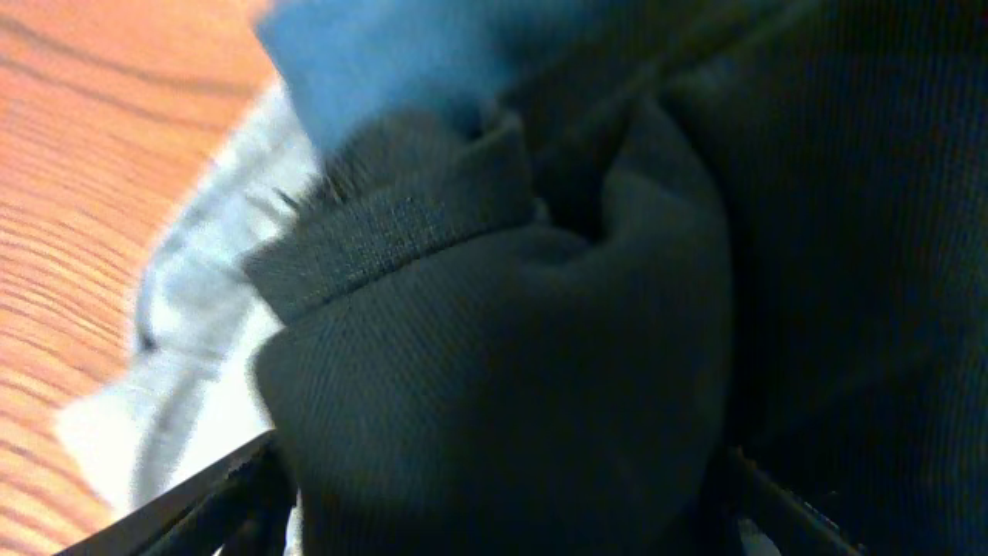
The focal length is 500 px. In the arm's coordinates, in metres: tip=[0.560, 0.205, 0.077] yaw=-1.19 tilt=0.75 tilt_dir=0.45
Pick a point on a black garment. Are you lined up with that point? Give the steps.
Black garment: at (510, 323)
Spot straight below the gripper: (492, 456)
Error right in the image ≈ 0.004 m
Error up in the image ≈ 0.019 m
Image right, in the arm's axes = (cos(yaw), sin(yaw)) = (cos(-1.19), sin(-1.19)) = (0.372, -0.928)
Image up, in the arm's axes = (-sin(yaw), cos(yaw)) = (0.928, 0.372)
Move = error right × image right + error up × image up = 0.004 × (0.372, -0.928) + 0.019 × (0.928, 0.372) = (0.019, 0.003) m
Goal = tip + move = (0.560, 0.205) + (0.019, 0.003) = (0.579, 0.208) m
Distance to move = √(0.019² + 0.003²) = 0.019 m
Lined up (within 0.02 m)? 0.019 < 0.02, so yes
